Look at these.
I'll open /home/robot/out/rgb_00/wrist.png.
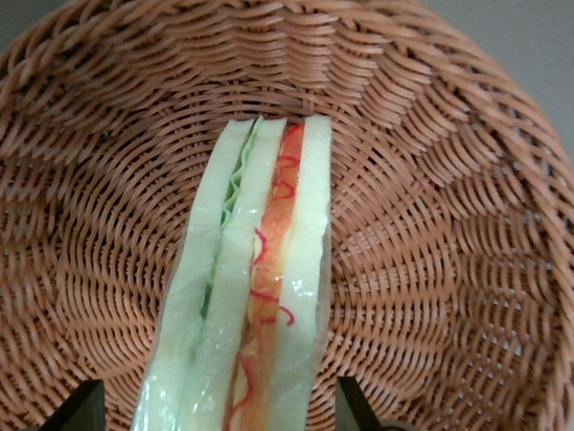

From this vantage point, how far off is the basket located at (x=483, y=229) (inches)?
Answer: 8 inches
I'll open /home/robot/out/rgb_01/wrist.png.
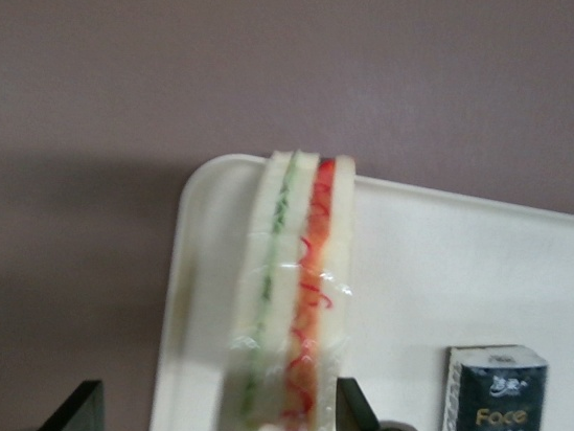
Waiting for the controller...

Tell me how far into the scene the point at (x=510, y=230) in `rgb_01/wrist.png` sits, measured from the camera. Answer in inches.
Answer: 10 inches
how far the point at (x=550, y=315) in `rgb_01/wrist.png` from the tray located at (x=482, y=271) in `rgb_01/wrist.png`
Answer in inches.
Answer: 2 inches
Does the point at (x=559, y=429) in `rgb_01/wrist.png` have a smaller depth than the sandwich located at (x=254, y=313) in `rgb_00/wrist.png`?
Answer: no
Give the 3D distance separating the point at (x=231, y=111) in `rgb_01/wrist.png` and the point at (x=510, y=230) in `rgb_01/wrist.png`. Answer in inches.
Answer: 7 inches
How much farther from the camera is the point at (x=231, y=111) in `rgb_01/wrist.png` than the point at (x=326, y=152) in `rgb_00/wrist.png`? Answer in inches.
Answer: 3 inches
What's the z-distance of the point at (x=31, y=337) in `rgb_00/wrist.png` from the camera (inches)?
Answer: 8 inches
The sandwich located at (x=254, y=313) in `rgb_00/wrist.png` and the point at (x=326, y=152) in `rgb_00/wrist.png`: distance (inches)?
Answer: 3 inches
